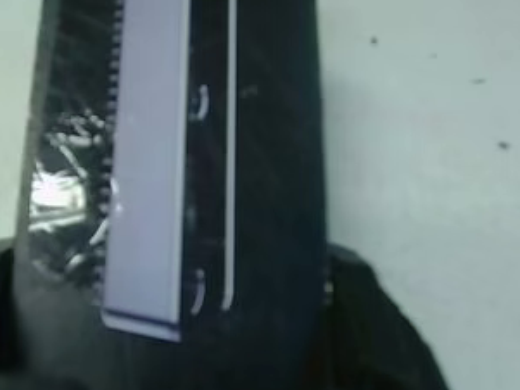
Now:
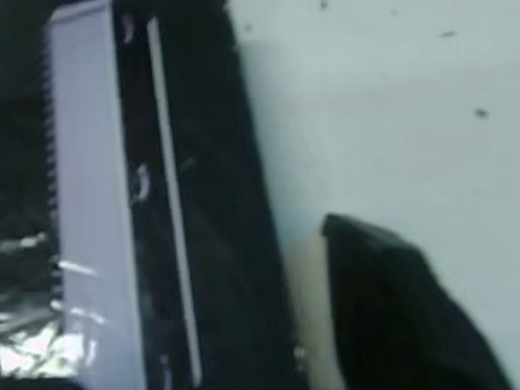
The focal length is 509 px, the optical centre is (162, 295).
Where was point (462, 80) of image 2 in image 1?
[490, 117]
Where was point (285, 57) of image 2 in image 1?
[334, 74]
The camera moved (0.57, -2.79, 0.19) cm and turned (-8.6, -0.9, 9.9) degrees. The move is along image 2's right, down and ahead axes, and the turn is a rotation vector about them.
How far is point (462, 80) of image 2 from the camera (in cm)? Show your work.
Match in image 1: (490, 117)
Lens distortion: small
With the camera's turn undone = (490, 117) rotated by (8.6, 0.9, -9.9) degrees = (482, -38)
Disparity in y = -38 - 80 = -118 px
Pixels from centre = -38 - 295 = -333 px
Depth = (focal length * move down - pixels from centre * move ahead) / disparity = (509 * (-2.79) - (-333) * 0.19) / (-118) = (-1420.11 - (-63.27)) / (-118) = -1356.84 / (-118) = 11.5 cm
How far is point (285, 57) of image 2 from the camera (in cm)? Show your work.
Match in image 1: (334, 74)
Lens distortion: small
With the camera's turn undone = (334, 74) rotated by (8.6, 0.9, -9.9) degrees = (307, -56)
Disparity in y = -56 - 57 = -113 px
Pixels from centre = -56 - 295 = -351 px
Depth = (focal length * move down - pixels from centre * move ahead) / disparity = (509 * (-2.79) - (-351) * 0.19) / (-113) = (-1420.11 - (-66.69)) / (-113) = -1353.42 / (-113) = 12.0 cm
